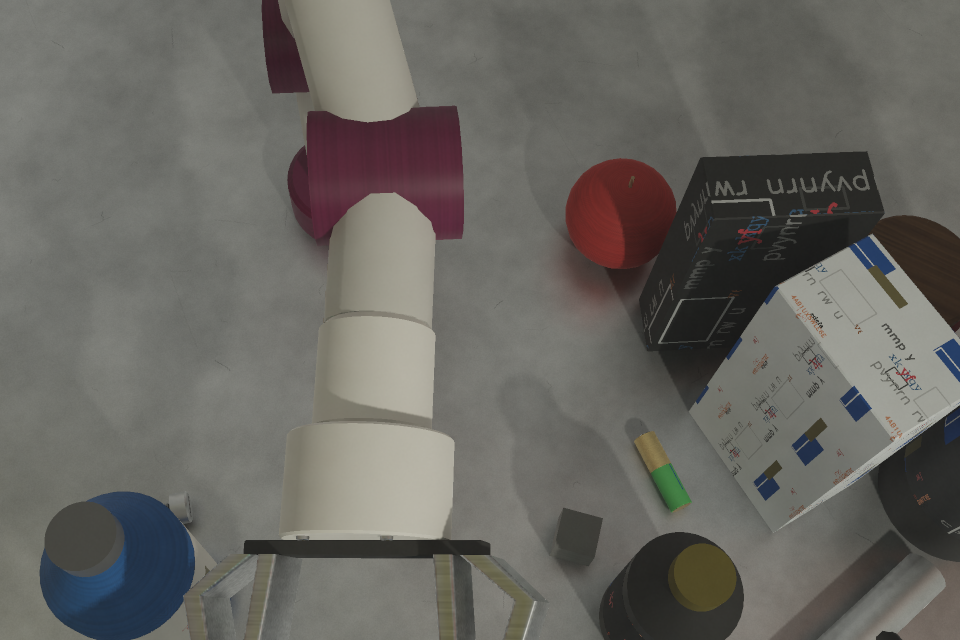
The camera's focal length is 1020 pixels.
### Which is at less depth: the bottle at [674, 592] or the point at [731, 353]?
the bottle at [674, 592]

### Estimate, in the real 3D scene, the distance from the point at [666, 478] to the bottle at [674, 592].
about 14 centimetres

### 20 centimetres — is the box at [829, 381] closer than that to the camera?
no

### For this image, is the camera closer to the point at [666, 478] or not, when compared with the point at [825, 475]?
no

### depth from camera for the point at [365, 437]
about 38 centimetres

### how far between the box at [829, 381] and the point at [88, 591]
about 36 centimetres

